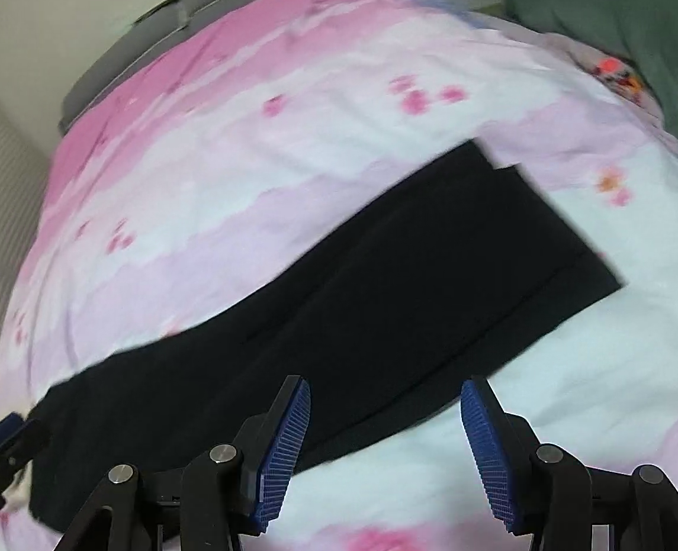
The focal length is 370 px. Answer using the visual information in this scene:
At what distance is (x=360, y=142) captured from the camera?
44.8 centimetres

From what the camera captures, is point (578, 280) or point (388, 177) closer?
point (578, 280)

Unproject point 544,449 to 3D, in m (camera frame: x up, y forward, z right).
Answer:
(-0.041, 0.067, 0.046)

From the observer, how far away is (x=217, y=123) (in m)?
0.669

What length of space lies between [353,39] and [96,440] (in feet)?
2.706

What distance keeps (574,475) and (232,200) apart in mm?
504

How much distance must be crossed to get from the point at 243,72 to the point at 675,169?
2.930 ft

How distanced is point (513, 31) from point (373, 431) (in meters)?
1.562

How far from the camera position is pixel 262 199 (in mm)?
461

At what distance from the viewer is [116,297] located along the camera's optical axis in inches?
20.27

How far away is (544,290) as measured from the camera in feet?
0.890

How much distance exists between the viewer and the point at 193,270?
18.63 inches

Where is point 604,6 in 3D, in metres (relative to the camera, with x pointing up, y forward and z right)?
(0.986, 0.760, 0.898)

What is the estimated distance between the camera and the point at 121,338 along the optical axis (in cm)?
47.3

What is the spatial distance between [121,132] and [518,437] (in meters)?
1.373

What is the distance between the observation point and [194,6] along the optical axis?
4.176ft

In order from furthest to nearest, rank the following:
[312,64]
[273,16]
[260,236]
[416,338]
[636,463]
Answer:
[273,16]
[312,64]
[260,236]
[416,338]
[636,463]

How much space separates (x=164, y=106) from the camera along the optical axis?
3.129 feet

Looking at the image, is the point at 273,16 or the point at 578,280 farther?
the point at 273,16

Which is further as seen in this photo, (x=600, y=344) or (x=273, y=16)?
(x=273, y=16)

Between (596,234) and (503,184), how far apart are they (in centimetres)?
11.1

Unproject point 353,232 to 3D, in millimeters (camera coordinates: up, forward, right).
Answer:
(45, 378, 15)

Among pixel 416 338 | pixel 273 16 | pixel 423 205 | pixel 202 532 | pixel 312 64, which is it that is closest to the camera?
pixel 202 532
